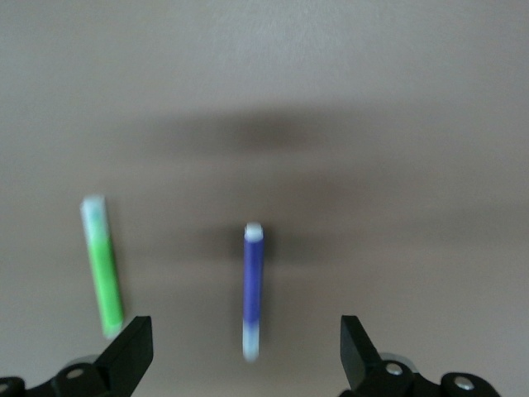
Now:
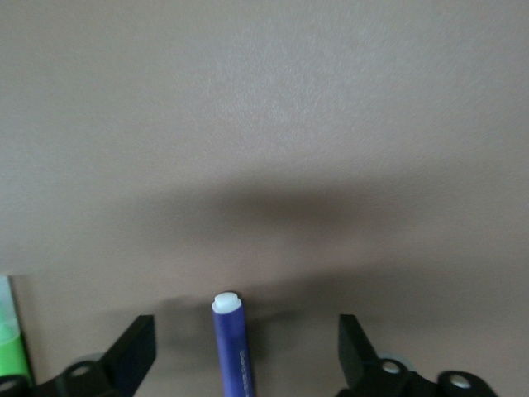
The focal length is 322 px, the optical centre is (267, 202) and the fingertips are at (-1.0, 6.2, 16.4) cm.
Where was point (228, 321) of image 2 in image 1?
[254, 248]
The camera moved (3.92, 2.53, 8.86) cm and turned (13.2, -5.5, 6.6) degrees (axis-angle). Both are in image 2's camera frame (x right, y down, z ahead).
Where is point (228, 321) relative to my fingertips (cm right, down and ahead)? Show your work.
Same point in image 1: (254, 248)
Lens distortion: small
Without the rotation = (254, 248) rotated by (-13.2, 5.5, -6.6) degrees = (295, 327)
Disparity in x = 295 - 228 = 67 px
Pixels from centre = 295 - 267 = 28 px
Depth = (focal length * move right - pixels from centre * move ahead) / disparity = (322 * 3.92 - 28 * 8.86) / 67 = (1262.24 - 248.08) / 67 = 1014.16 / 67 = 15.1 cm
Right of the camera = (x - centre x) * depth / focal length = (228 - 267) * 15.1 / 322 = -1.8 cm
Down from the camera = (y - centre y) * depth / focal length = (321 - 202) * 15.1 / 322 = 5.6 cm
Offset = (right, down, depth) - fingertips = (-1.8, 5.6, 15.1) - (-1.0, 6.2, 16.4) = (-0.8, -0.6, -1.3) cm
Is that point where the fingertips would close? yes
